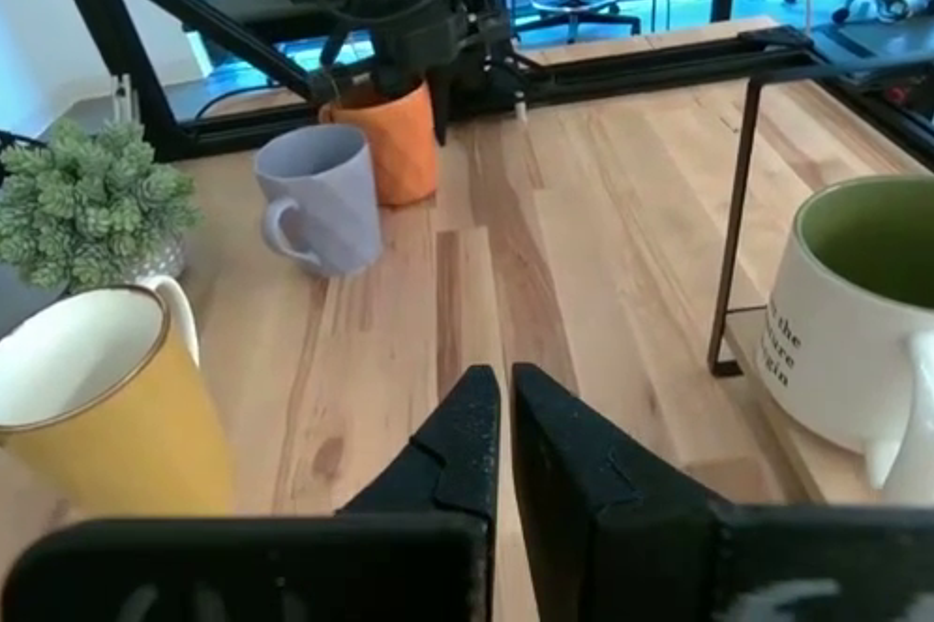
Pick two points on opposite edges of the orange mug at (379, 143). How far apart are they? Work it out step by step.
True span ≈ 10.4 cm
Endpoints: (371, 87), (388, 204)
Span in the image = √((388 − 371)² + (204 − 87)²) = 118 px
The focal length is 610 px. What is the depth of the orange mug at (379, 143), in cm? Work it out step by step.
Distance = focal length × true span ÷ span in the image = 610 × 10.4 ÷ 118 = 53.8 cm
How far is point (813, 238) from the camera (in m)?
0.267
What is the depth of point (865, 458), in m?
0.250
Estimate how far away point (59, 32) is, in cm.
303.5
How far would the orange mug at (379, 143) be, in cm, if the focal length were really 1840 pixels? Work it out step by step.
Distance = focal length × true span ÷ span in the image = 1840 × 10.4 ÷ 118 = 162.2 cm
